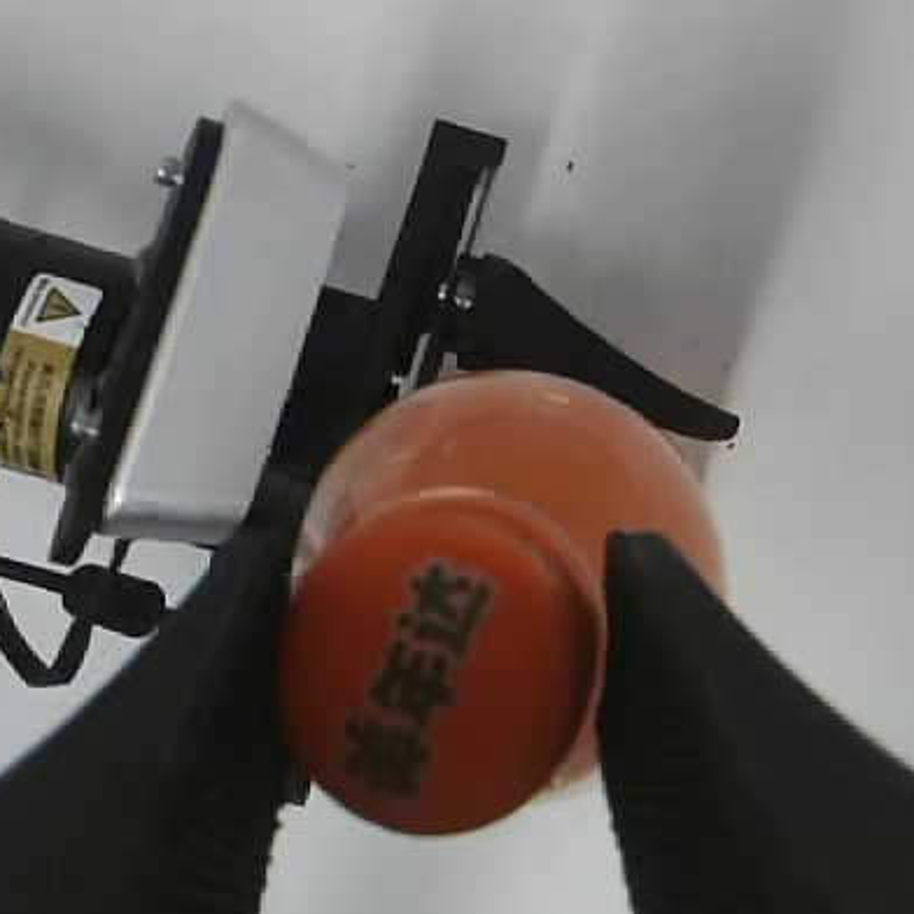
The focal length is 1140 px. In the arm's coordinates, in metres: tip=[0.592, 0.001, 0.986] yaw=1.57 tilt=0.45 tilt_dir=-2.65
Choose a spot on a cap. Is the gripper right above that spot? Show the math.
Cap: pixel (439, 672)
Where the gripper would land: (453, 630)
Offset right in the image ~ 0.002 m
Offset up in the image ~ 0.000 m
Image right, in the arm's axes = (cos(yaw), sin(yaw)) = (cos(1.57), sin(1.57)) = (0.001, 1.000)
Image up, in the arm's axes = (-sin(yaw), cos(yaw)) = (-1.000, 0.001)
Move = offset right * image right + offset up * image up = 0.002 * (0.001, 1.000) + 0.000 * (-1.000, 0.001) = (0.000, 0.002) m
New position = tip + move = (0.592, 0.001) + (0.000, 0.002) = (0.592, 0.003) m
Distance to move = sqrt(0.000**2 + 0.002**2) = 0.002 m
Lined up (within 0.02 m)? 0.002 < 0.02, so yes
